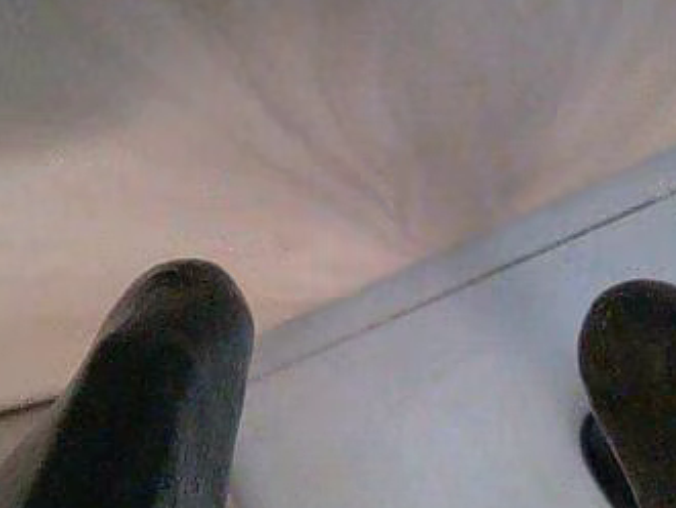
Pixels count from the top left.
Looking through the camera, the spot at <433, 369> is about 662 mm away.
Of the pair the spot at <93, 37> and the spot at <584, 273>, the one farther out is the spot at <584, 273>.
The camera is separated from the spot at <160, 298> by 89 mm.
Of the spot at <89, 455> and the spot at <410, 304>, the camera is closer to the spot at <89, 455>.
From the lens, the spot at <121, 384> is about 72 mm away.
